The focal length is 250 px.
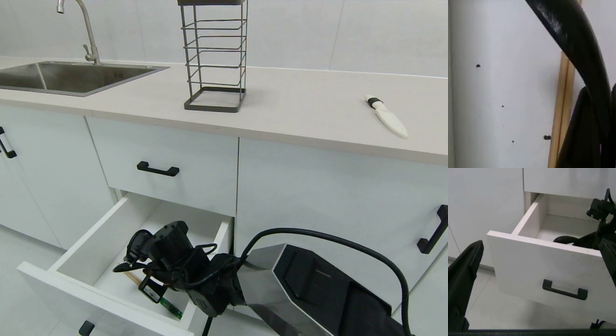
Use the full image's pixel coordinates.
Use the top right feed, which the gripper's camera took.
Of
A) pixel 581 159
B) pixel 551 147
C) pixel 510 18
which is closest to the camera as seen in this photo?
pixel 581 159

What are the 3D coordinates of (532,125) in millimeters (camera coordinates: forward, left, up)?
(204, -1, -34)

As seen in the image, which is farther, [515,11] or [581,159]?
[515,11]

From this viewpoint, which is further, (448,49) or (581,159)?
(448,49)

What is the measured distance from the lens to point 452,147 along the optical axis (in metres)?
0.20

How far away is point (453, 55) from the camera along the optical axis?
22.9cm

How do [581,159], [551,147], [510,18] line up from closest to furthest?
[581,159]
[551,147]
[510,18]

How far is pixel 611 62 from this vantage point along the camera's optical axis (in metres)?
0.21

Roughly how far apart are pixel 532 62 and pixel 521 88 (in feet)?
0.08

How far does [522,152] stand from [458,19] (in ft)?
0.42

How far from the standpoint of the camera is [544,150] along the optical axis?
19.7cm

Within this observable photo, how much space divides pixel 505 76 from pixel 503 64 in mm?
11

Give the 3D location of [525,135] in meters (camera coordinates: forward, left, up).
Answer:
(0.203, 0.005, -0.042)

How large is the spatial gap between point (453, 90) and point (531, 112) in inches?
2.56

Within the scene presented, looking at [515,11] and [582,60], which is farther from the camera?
[515,11]

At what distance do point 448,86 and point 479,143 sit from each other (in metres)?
0.05

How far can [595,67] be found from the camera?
91 millimetres

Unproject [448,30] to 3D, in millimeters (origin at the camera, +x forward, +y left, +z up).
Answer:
(231, 68, 44)

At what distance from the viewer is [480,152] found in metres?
0.20

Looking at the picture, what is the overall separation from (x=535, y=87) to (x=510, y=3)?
81 millimetres

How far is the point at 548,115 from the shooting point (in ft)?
0.67

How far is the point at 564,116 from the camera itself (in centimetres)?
20.0

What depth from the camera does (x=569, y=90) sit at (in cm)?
20.5
